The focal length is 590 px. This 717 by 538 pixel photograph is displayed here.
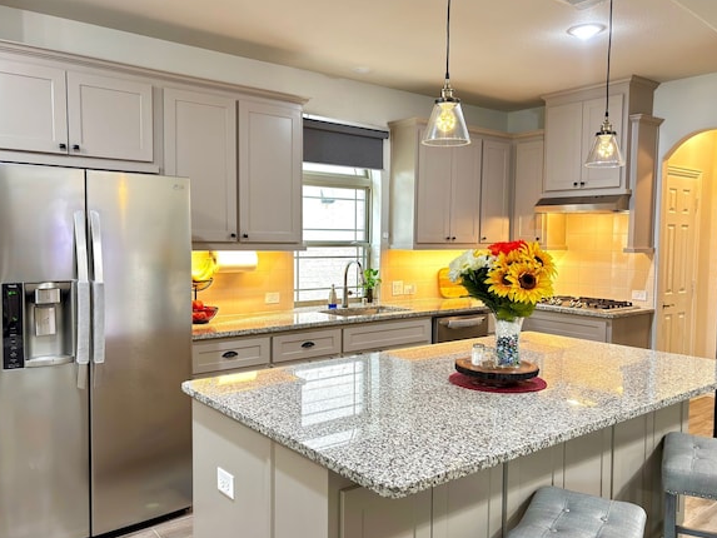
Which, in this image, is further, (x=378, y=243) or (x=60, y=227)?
(x=378, y=243)

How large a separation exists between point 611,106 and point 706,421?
2.67 metres

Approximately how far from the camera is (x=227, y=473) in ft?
6.66

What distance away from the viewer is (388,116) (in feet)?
16.0

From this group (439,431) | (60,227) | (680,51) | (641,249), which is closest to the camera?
(439,431)

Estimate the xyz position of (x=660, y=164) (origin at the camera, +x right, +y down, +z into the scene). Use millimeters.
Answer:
(2411, -835, 4703)

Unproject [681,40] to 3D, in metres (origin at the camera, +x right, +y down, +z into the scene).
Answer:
(1.97, -1.40, 3.59)

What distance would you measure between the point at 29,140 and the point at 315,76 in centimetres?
213

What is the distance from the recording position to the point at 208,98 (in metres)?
3.60

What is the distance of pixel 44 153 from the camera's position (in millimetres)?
3033

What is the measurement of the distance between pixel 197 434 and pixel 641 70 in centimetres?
394

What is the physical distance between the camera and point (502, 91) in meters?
4.93

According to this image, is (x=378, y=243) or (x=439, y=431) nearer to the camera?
(x=439, y=431)

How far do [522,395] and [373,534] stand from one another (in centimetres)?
77

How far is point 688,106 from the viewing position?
4.49 meters

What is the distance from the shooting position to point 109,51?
11.6 ft

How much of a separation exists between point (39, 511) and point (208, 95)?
2385mm

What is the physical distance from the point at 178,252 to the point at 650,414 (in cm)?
238

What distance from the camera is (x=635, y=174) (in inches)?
180

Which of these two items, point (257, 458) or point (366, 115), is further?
point (366, 115)

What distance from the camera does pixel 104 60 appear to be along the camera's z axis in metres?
3.17

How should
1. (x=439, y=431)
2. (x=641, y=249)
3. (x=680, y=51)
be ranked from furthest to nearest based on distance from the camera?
(x=641, y=249) > (x=680, y=51) > (x=439, y=431)

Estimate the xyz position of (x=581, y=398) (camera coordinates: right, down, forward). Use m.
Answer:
(0.78, 0.45, 2.05)
